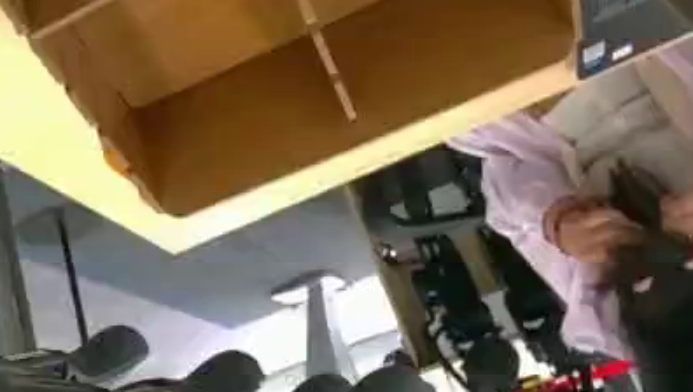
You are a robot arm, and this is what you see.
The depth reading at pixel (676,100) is 91.2 centimetres.
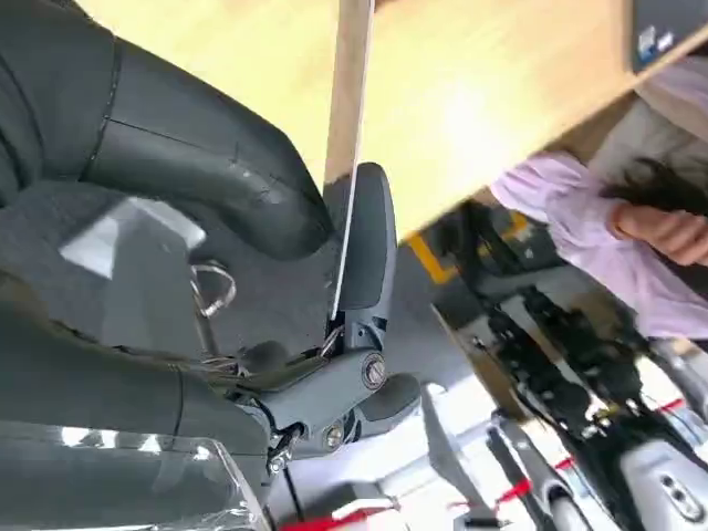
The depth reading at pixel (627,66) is 56.8 centimetres.
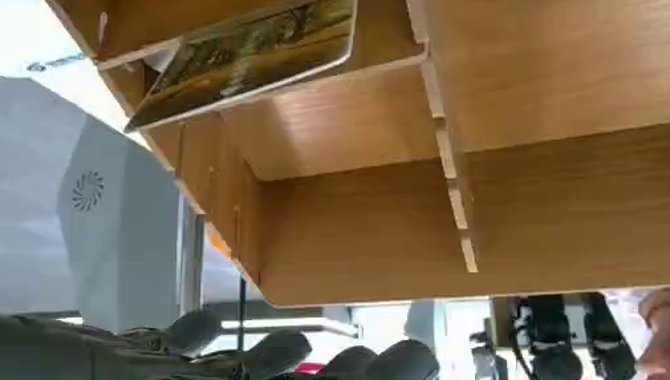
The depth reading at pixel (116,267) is 110.1 centimetres.
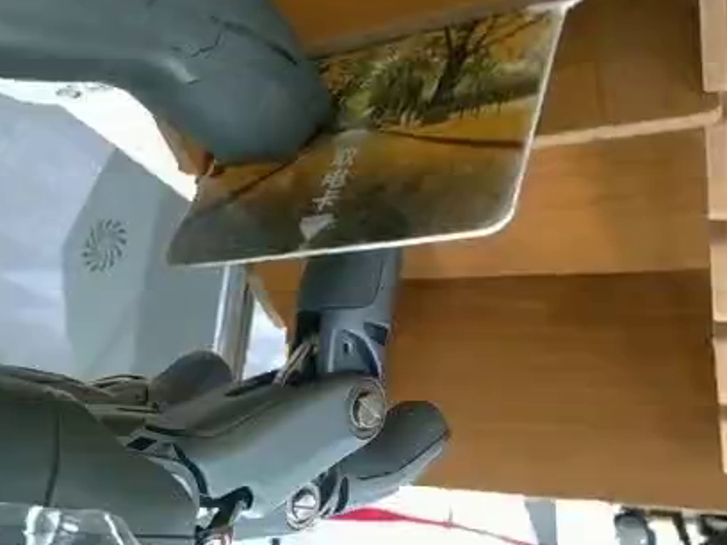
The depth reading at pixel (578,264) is 22.2 centimetres.
